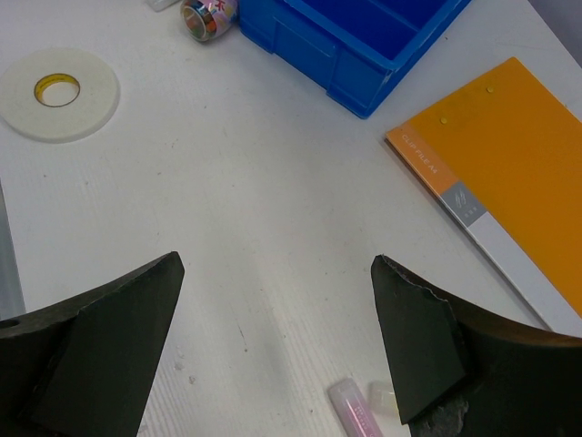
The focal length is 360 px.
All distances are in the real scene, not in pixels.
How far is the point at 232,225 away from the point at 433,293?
0.835 feet

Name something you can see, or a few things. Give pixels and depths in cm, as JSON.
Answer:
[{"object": "small pink tube", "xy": [355, 411], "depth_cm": 29.2}]

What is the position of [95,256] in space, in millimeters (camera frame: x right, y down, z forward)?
(-172, 28, 309)

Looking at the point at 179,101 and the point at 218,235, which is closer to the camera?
the point at 218,235

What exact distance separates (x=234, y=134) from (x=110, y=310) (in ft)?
0.989

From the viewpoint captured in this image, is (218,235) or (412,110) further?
(412,110)

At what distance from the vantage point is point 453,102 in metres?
0.410

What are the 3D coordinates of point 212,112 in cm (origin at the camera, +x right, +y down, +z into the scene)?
(-8.3, -11.8, 37.6)

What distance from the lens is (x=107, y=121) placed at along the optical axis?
13.94 inches

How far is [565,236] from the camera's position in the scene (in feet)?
1.219

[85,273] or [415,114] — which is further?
[415,114]

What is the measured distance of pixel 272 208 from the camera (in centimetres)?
34.7

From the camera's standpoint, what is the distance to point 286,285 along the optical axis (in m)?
0.323

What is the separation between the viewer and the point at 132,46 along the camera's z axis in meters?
0.391

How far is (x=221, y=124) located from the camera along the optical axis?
1.220ft

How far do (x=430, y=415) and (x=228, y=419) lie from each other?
0.233 metres

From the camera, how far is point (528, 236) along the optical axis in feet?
1.193

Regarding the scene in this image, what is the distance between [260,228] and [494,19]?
44.9 centimetres
